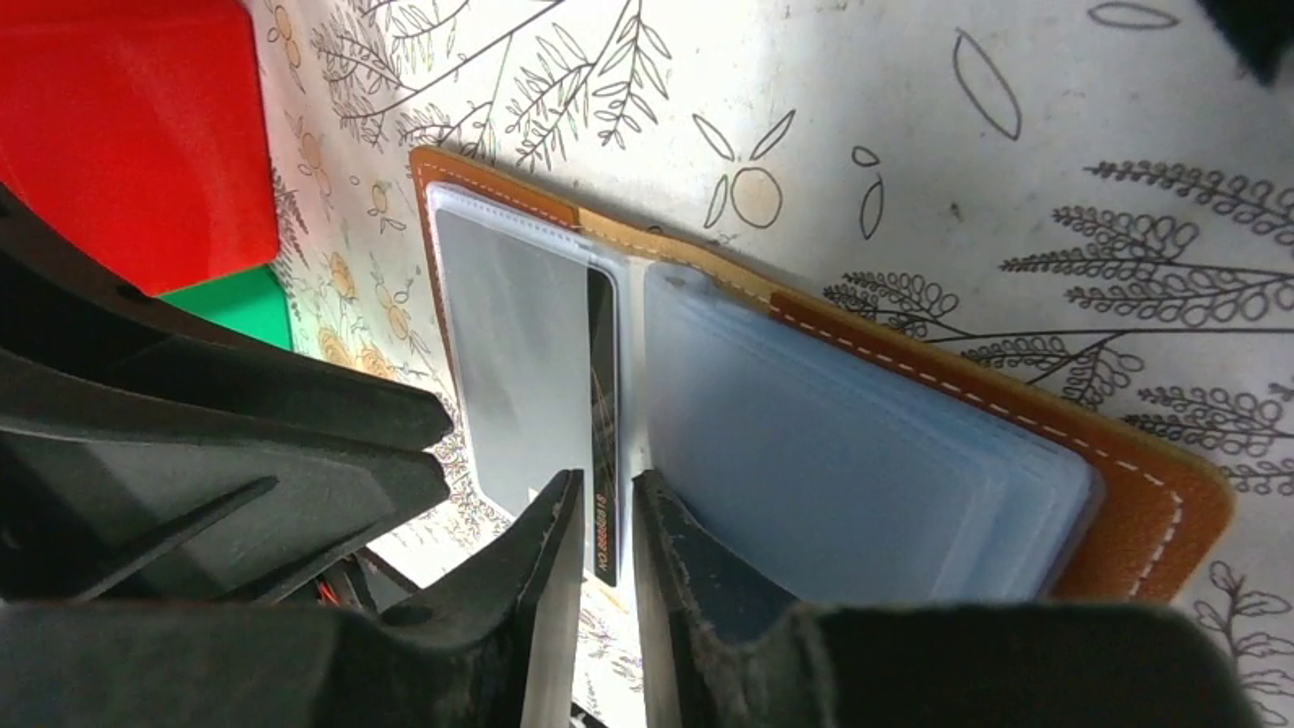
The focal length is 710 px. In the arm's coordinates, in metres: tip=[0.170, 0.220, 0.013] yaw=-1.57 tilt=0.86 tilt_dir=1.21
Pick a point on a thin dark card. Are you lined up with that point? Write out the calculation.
Thin dark card: pixel (597, 283)
Where the gripper would land if lowered straight down: (615, 479)
Offset right in the image: about -0.005 m
Offset up in the image: about 0.044 m
Image right, in the arm's axes = (cos(yaw), sin(yaw)) = (cos(-1.57), sin(-1.57)) = (0.001, -1.000)
Image up, in the arm's axes = (-sin(yaw), cos(yaw)) = (1.000, 0.001)
Move = offset right * image right + offset up * image up = -0.005 * (0.001, -1.000) + 0.044 * (1.000, 0.001) = (0.044, 0.005) m
Target = tip + move = (0.170, 0.220) + (0.044, 0.005) = (0.214, 0.225) m
Length of the move = sqrt(0.044^2 + 0.005^2) = 0.044 m
Lined up (within 0.02 m)? 0.044 >= 0.02, so no
